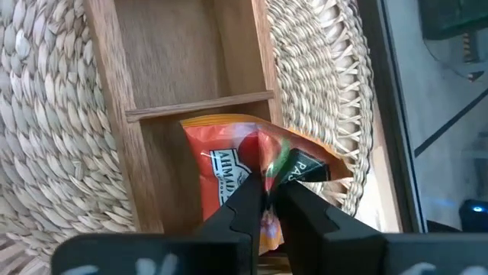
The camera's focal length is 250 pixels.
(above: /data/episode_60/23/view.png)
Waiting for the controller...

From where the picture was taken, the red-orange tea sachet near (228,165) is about one hundred one millimetres away.
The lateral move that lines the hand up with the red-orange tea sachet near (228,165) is seventeen millimetres to the left.
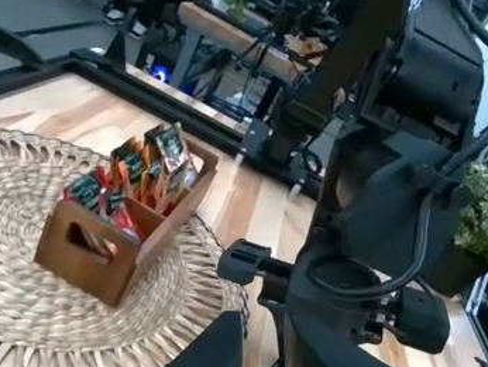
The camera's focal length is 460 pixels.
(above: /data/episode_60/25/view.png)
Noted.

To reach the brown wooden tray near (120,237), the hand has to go left.
